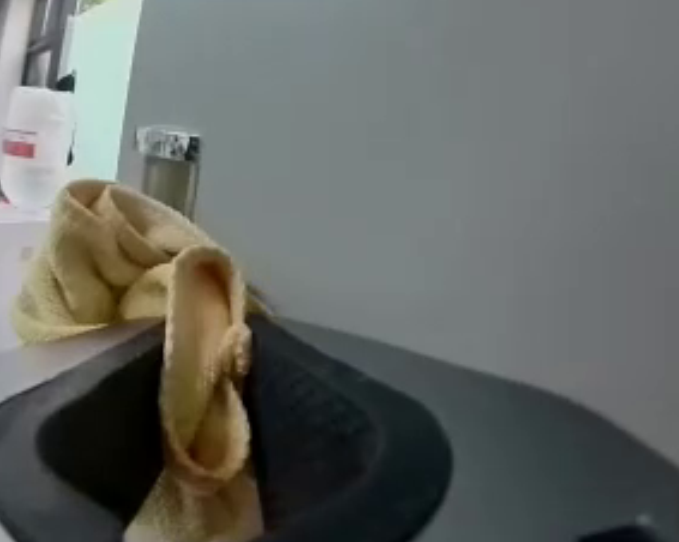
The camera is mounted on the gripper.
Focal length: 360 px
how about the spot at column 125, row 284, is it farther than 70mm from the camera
Yes.

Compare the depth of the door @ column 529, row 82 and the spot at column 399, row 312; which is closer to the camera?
The door @ column 529, row 82.

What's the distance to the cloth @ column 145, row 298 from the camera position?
107mm.

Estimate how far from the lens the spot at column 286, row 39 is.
104mm.

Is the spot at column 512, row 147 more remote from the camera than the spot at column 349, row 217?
No.

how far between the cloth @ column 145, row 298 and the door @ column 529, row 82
124mm.

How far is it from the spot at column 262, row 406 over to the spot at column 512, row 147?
89mm.

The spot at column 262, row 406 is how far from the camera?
97mm.

